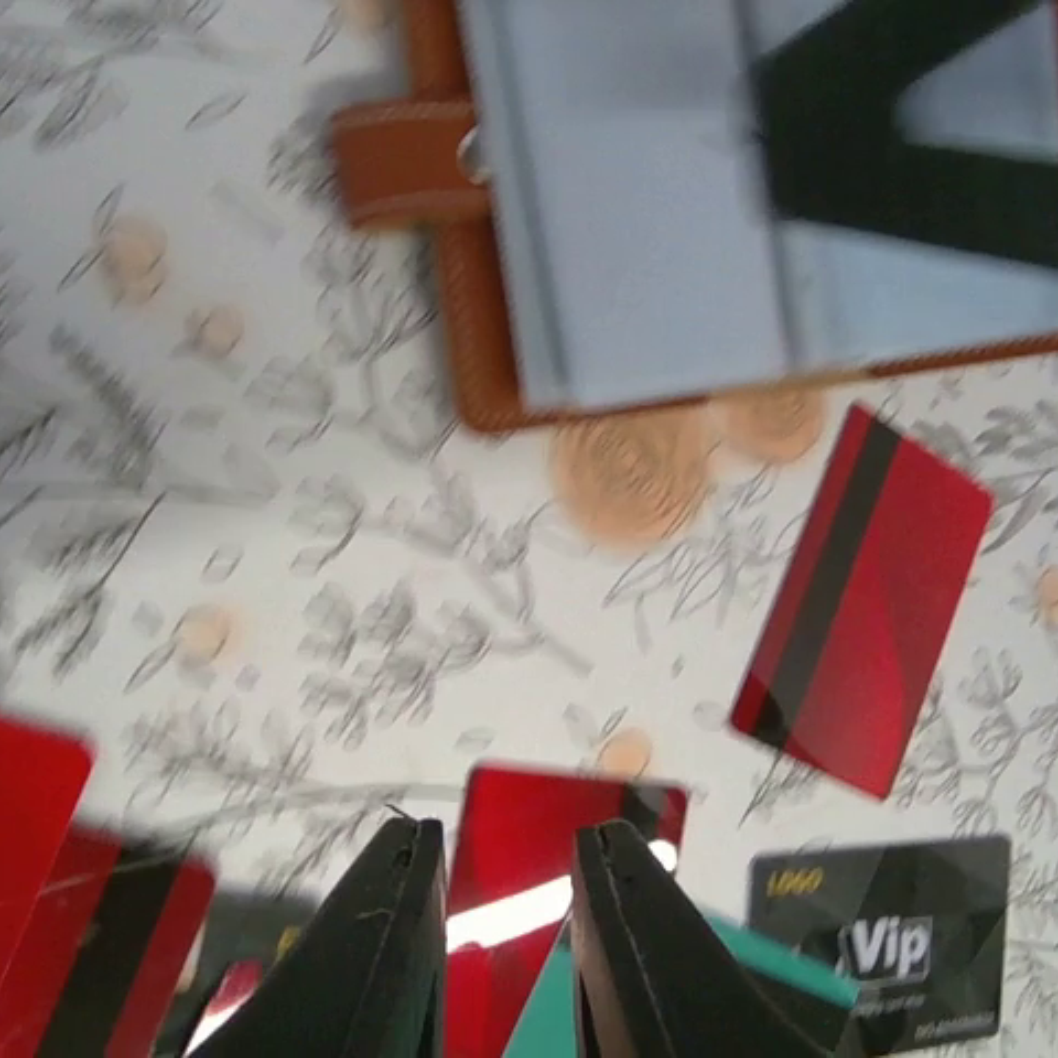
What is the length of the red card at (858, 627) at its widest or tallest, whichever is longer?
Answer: 8.3 centimeters
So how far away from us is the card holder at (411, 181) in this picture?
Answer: 17.3 centimeters
